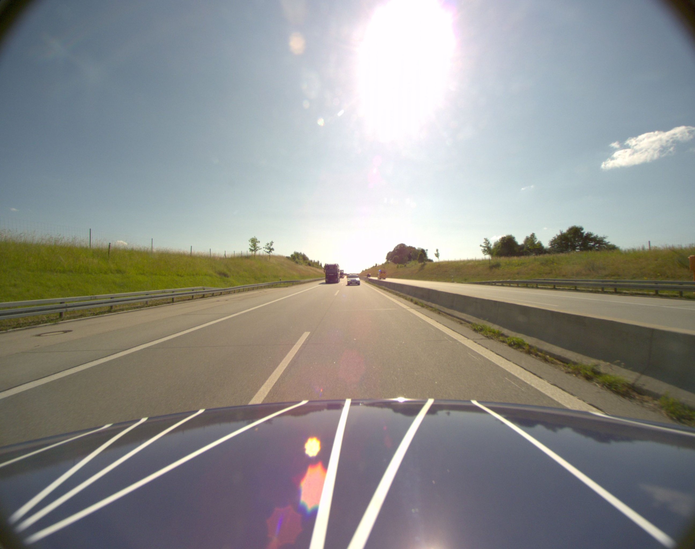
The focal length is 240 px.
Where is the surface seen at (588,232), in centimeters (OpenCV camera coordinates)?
(6639, -1224, 6751)

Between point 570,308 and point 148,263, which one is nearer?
point 570,308

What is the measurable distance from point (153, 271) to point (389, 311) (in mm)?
18646

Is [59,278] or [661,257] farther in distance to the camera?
[661,257]

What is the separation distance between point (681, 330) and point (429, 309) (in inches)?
273

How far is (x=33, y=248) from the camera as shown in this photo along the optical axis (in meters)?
12.9

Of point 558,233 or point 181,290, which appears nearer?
point 181,290

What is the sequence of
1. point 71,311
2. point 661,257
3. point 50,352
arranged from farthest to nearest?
1. point 661,257
2. point 71,311
3. point 50,352

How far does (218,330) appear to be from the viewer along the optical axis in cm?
786

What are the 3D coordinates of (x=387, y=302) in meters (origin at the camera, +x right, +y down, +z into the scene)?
(2.24, 1.44, 14.03)

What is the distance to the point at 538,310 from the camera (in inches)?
422

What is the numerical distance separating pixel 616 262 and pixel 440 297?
22803 millimetres

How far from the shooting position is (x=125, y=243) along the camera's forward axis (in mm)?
19078

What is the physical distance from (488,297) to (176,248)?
28866 millimetres

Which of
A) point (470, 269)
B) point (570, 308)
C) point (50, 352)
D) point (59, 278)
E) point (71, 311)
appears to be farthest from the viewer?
point (470, 269)

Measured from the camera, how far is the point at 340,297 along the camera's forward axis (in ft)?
56.8

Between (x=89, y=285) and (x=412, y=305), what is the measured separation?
56.9 feet

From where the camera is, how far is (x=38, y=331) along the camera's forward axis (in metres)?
8.51

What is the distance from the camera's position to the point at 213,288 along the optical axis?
22.9 m

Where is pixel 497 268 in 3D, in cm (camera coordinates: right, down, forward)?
(2352, -141, 3864)

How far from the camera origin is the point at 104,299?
442 inches

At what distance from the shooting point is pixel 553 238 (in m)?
72.0

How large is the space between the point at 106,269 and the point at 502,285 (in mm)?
35325
